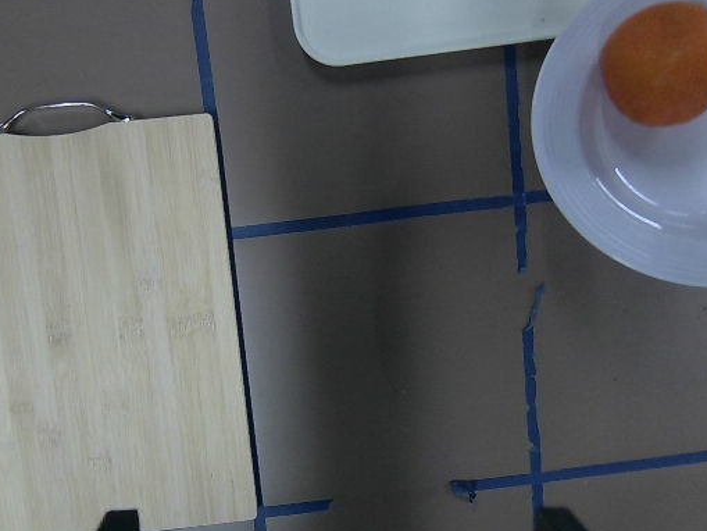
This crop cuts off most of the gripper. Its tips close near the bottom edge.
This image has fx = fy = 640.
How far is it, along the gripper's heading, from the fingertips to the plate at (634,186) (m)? 0.272 m
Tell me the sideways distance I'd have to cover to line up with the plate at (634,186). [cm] 21.4 cm to the right
